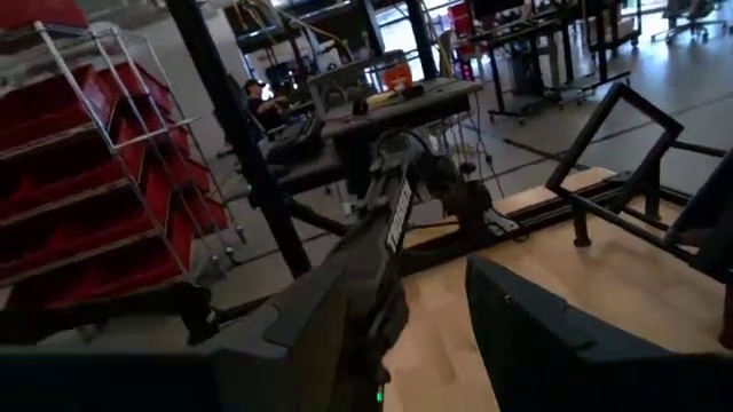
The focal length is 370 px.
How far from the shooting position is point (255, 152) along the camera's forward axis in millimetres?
663

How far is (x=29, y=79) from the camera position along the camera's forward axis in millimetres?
2268

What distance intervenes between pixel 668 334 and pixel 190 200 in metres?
3.094

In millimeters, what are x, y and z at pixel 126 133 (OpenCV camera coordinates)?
(-1689, -519, 2556)

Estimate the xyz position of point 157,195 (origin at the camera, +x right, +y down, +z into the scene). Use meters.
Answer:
(-1.479, -0.091, 2.571)

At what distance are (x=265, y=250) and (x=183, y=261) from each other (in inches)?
25.96

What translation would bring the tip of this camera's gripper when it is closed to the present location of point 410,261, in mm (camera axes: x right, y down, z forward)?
(75, 94, 678)

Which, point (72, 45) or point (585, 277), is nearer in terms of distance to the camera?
point (585, 277)

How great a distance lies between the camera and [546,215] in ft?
2.646

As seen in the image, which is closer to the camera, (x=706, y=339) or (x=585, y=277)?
(x=706, y=339)

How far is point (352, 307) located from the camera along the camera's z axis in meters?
0.253

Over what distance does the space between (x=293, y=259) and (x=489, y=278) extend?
69.8 cm

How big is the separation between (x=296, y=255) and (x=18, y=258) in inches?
97.22

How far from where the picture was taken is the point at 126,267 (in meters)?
2.509

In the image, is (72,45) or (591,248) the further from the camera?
(72,45)

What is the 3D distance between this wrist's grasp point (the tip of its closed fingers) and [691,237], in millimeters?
499

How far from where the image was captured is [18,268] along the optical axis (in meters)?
2.169

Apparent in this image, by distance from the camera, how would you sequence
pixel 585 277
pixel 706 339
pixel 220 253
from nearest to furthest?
pixel 706 339
pixel 585 277
pixel 220 253

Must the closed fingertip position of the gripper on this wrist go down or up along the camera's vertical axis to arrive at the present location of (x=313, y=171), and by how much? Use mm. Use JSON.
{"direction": "up", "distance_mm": 126}

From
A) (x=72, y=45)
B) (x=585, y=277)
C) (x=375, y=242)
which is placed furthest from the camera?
(x=72, y=45)

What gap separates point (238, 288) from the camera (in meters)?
2.648

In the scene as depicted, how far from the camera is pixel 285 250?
2.446 ft

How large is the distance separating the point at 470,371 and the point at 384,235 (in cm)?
32.6

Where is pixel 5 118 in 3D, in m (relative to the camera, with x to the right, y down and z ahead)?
(-2.320, -0.570, 2.344)

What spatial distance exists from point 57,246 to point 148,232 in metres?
0.481

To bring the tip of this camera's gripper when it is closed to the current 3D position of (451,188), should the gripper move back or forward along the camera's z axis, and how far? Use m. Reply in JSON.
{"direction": "forward", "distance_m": 0.391}

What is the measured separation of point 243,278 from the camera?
9.089 feet
